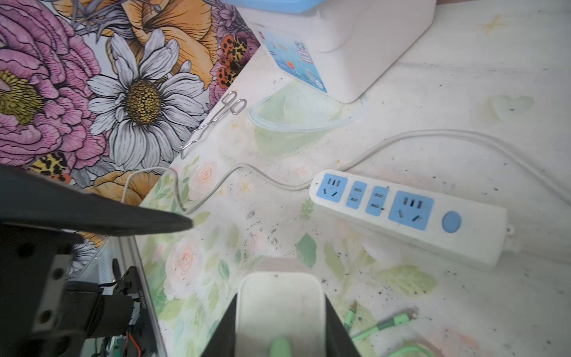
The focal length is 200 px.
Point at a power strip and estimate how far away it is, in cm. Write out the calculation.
Location: (461, 228)
Edge pixels: (402, 240), (414, 188)
Span in pixels = sqrt((414 - 402)^2 + (240 - 188)^2) = 53 px
Physical span ≈ 5.4 cm
Depth = focal length * physical span / span in pixels = 200 * 5.4 / 53 = 20.4 cm
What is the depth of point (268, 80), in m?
0.506
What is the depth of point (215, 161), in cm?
48.1
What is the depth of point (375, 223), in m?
0.224
